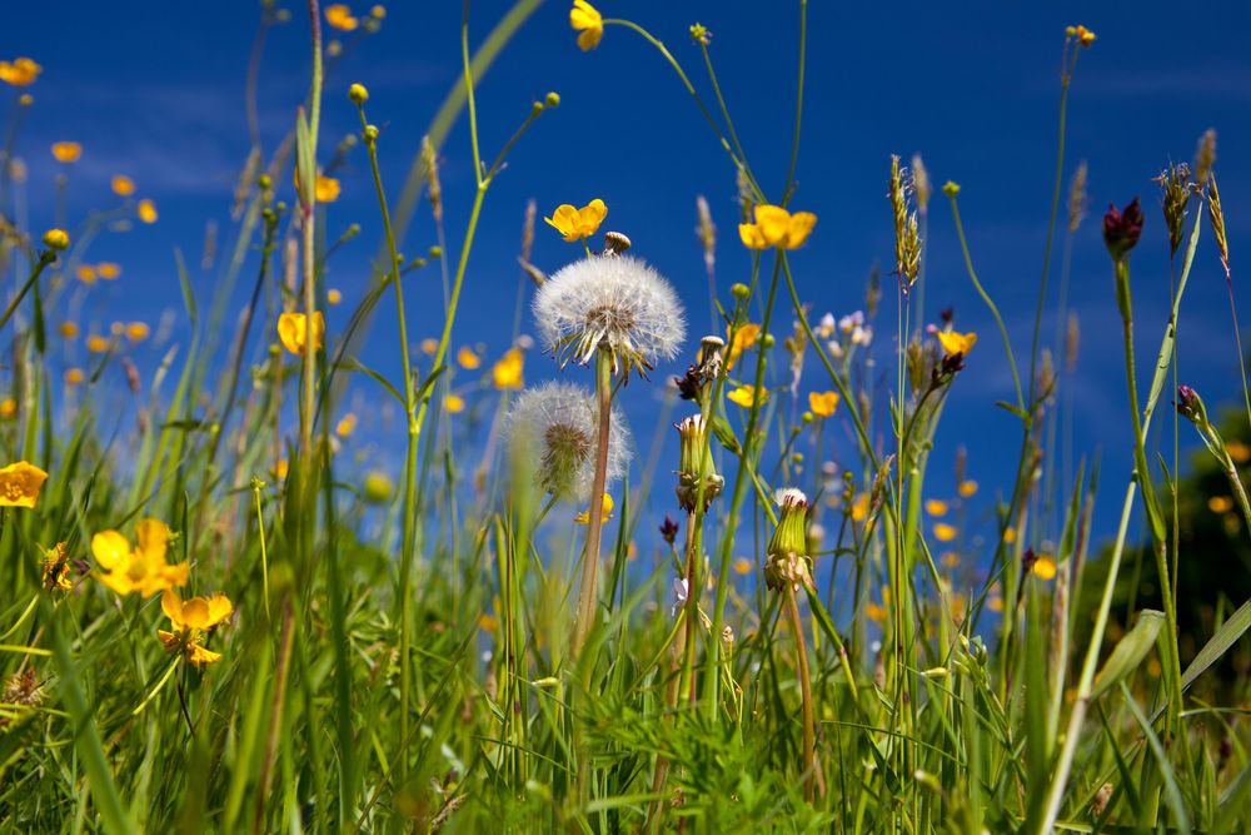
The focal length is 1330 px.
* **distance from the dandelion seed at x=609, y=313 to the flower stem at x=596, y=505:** 6.8 centimetres.
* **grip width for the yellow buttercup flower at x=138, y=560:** 2.6 centimetres.
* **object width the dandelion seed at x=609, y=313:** 4.8 centimetres.
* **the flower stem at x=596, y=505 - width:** 0.4 centimetres.
